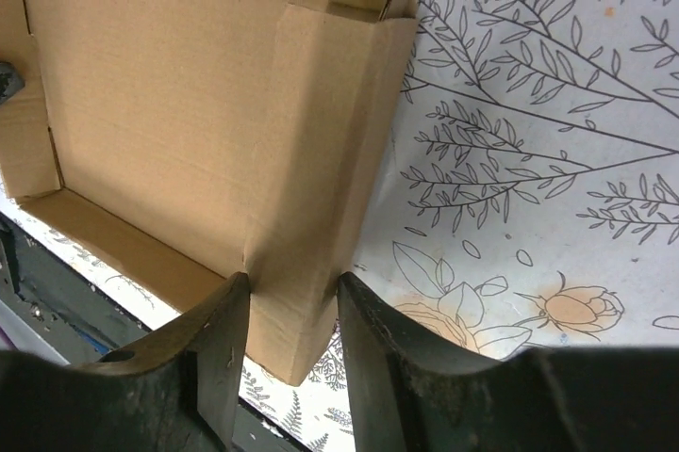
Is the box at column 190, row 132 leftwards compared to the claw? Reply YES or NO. YES
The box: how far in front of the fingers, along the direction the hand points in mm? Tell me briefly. Around 64 mm forward.
